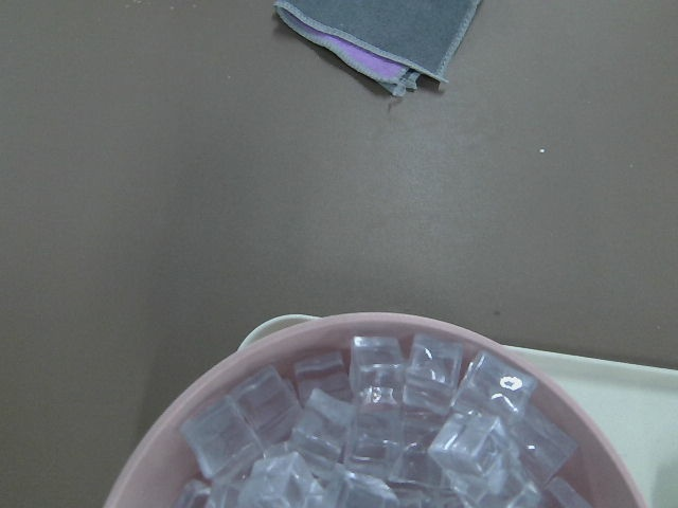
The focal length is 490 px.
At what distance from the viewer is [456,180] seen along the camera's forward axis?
1.077ft

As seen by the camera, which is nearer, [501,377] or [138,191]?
[501,377]

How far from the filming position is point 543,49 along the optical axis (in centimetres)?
36.8

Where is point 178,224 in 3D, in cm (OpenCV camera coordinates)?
(-10.2, -1.7, 31.0)

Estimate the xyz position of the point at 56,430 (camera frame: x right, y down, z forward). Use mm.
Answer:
(-155, 97, 267)

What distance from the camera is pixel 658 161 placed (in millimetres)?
340

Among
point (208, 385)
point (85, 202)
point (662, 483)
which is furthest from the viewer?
point (85, 202)

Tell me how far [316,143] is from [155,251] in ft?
0.415

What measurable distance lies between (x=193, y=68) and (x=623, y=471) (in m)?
0.343

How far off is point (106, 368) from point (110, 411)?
0.94 inches

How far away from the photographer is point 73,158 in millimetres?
322

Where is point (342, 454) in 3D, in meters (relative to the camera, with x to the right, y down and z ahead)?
(0.001, 0.080, 0.194)

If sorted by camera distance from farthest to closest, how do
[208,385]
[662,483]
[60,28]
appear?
1. [60,28]
2. [662,483]
3. [208,385]

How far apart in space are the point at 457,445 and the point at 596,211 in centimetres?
21.4

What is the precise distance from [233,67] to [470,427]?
28.8 centimetres

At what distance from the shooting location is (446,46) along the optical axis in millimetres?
358

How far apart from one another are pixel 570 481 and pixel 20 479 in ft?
0.889

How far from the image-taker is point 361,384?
0.203 metres

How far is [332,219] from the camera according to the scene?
315mm

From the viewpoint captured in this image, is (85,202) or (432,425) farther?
(85,202)

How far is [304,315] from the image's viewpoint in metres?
0.280

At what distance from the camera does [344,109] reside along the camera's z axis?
0.343m

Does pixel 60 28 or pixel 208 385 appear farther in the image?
pixel 60 28
